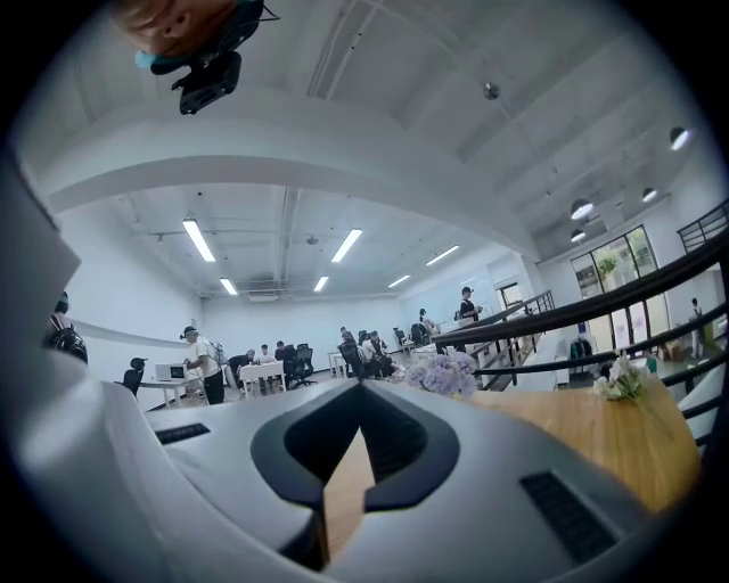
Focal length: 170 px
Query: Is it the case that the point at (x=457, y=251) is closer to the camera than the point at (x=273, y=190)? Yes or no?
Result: No.
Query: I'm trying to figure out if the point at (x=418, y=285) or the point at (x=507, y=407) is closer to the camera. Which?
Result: point at (x=507, y=407)
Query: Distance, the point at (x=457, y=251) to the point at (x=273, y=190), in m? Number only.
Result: 4.72
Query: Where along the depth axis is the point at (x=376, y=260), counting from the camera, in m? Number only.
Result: 5.33
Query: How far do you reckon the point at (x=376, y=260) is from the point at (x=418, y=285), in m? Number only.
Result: 1.53
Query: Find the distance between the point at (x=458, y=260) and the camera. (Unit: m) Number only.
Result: 4.57
